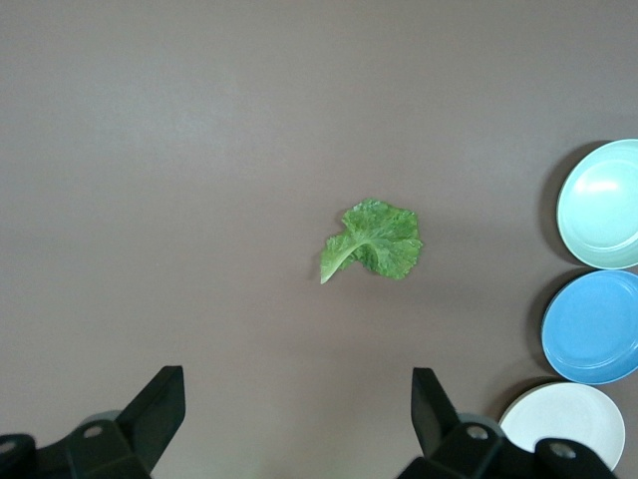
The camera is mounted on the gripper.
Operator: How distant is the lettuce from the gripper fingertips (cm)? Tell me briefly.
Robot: 44.1 cm in a straight line.
